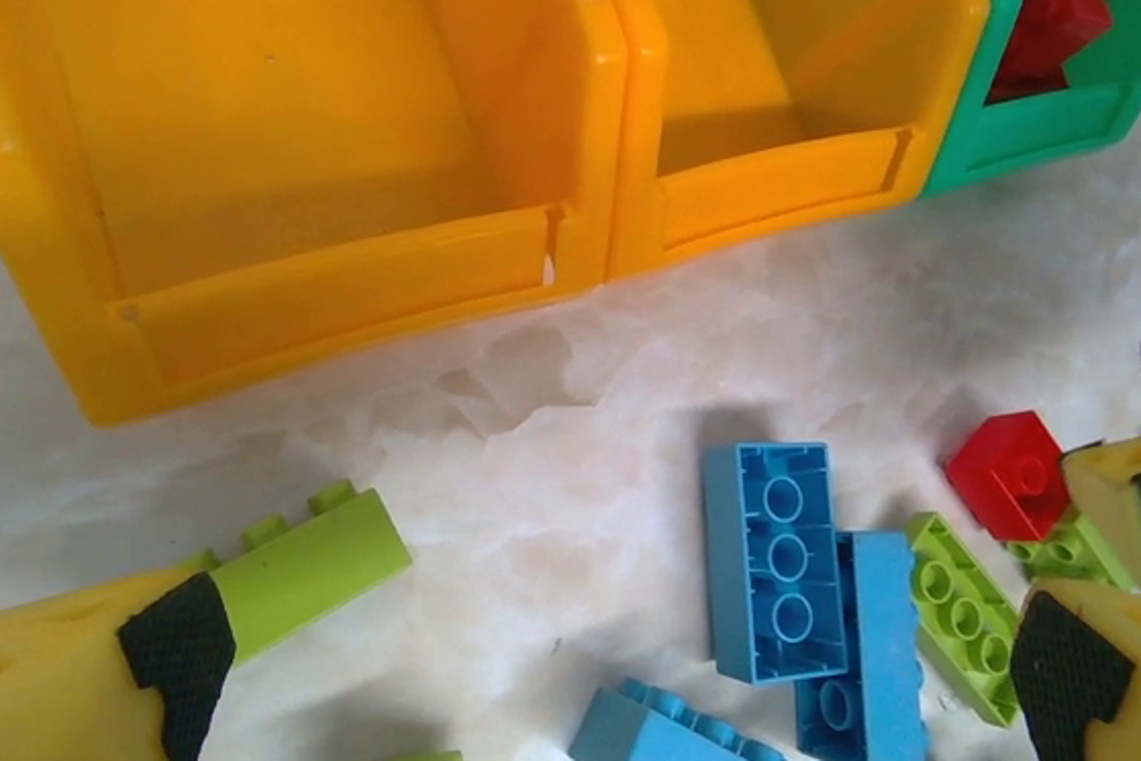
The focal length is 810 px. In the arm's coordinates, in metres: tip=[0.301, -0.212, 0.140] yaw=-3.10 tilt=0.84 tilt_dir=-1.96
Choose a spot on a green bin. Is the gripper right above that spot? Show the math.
Green bin: pixel (1044, 149)
Going straight down, the gripper lands at: (406, 586)
Gap right in the picture ≈ 0.207 m
Gap up in the picture ≈ 0.152 m
Picture right, in the arm's axes = (cos(yaw), sin(yaw)) = (cos(-3.10), sin(-3.10)) = (-0.999, -0.042)
Picture up, in the arm's axes = (-sin(yaw), cos(yaw)) = (0.042, -0.999)
Move = gap right × picture right + gap up × picture up = 0.207 × (-0.999, -0.042) + 0.152 × (0.042, -0.999) = (-0.200, -0.161) m
New position = tip + move = (0.301, -0.212) + (-0.200, -0.161) = (0.101, -0.373) m
Length of the move = √((-0.200)² + (-0.161)²) = 0.257 m
Lined up (within 0.02 m)? 0.257 ≥ 0.02, so no
